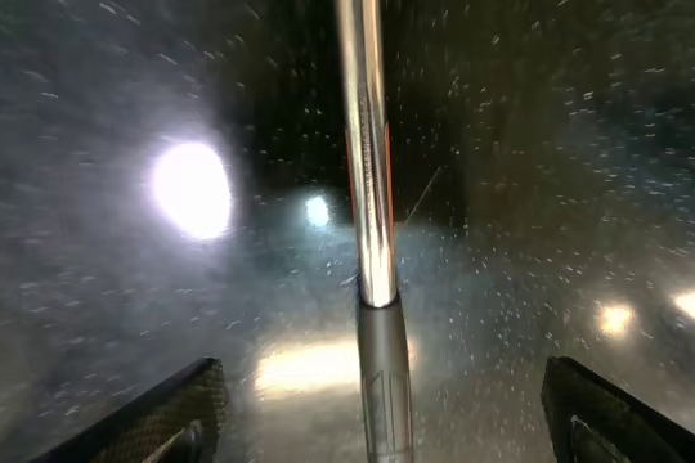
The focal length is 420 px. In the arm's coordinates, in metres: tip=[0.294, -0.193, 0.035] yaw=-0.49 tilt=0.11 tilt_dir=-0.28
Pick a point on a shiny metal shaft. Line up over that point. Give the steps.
Shiny metal shaft: at (382, 278)
Spot straight below the gripper: (378, 308)
Error right in the image ≈ 0.001 m
Error up in the image ≈ 0.009 m
Image right, in the arm's axes = (cos(yaw), sin(yaw)) = (cos(-0.49), sin(-0.49)) = (0.882, -0.471)
Image up, in the arm's axes = (-sin(yaw), cos(yaw)) = (0.471, 0.882)
Move = error right · image right + error up · image up = 0.001 · (0.882, -0.471) + 0.009 · (0.471, 0.882) = (0.005, 0.007) m
New position = tip + move = (0.294, -0.193) + (0.005, 0.007) = (0.299, -0.186) m
Distance to move = √(0.005² + 0.007²) = 0.009 m
Already lined up (within 0.02 m)? 0.009 < 0.02, so yes
